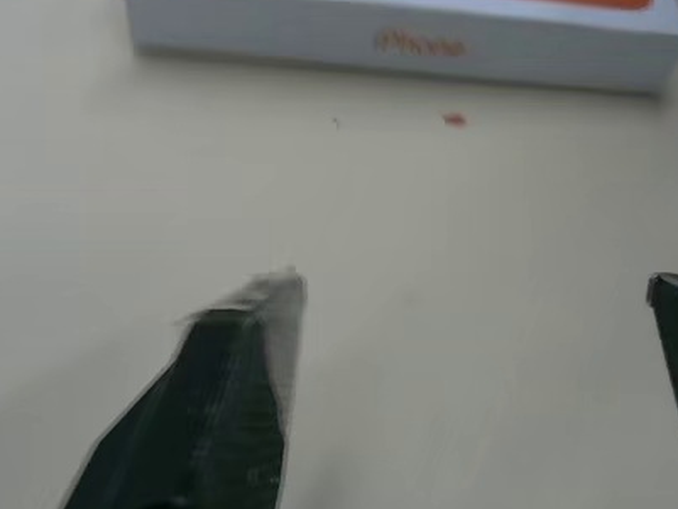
### what depth is the spot at (234, 315) at
Roughly is fine. Spell it out.
Eight centimetres.

### distance from camera to the spot at (420, 470)? Roughly is fine. Spell it out.
Fourteen centimetres.

### Where along the depth axis is the spot at (129, 454), counting from the camera? Roughly is fine. Spell it out.
Six centimetres.

### Tell me the distance between the camera and the spot at (249, 54). Roughly is fine. Spell it out.
Twenty-two centimetres.

### Can you estimate how far the spot at (129, 454) is from the spot at (420, 470)? Roughly is fine. Spell it out.
Nine centimetres.

